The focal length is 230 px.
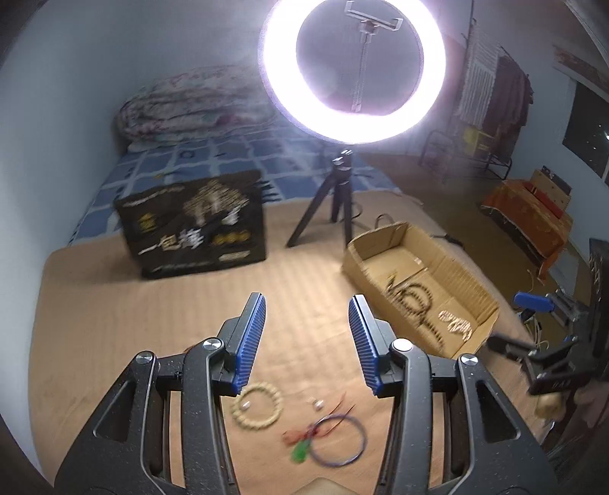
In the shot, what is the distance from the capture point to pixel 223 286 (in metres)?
0.36

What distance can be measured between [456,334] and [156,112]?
1.17 m

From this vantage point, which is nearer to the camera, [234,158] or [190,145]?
[234,158]

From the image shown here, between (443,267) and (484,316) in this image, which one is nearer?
(484,316)

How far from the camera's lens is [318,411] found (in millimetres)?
231

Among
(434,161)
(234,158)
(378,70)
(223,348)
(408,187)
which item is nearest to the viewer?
(223,348)

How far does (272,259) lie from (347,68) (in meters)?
0.33

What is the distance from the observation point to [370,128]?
1.002ft

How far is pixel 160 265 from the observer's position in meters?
0.34

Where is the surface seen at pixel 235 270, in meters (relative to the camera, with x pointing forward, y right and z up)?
(0.388, -0.119, -0.052)

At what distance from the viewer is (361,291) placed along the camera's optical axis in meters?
0.37

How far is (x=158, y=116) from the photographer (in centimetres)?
73.3

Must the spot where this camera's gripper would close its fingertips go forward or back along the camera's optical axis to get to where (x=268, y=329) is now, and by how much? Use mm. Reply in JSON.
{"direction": "forward", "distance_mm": 185}

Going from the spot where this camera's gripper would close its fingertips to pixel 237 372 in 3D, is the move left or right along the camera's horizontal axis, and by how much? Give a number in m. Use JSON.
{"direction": "left", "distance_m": 0.023}

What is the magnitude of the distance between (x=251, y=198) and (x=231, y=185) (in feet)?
0.12

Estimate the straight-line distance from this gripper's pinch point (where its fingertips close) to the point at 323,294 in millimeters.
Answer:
249

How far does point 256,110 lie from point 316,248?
791 millimetres

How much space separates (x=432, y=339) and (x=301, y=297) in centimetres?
22.5

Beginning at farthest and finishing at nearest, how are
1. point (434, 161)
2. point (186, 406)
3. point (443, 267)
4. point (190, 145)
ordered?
point (434, 161) → point (190, 145) → point (443, 267) → point (186, 406)

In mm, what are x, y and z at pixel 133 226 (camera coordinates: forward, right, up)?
(290, -264, 21)

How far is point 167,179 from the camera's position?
624 millimetres

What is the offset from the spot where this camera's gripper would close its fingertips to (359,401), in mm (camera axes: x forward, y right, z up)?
(113, 70, -172)

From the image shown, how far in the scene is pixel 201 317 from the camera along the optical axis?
312mm

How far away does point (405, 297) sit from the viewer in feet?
1.22

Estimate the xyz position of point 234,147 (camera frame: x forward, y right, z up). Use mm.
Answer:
(842, -278, 365)

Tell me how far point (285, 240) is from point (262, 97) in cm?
76.5
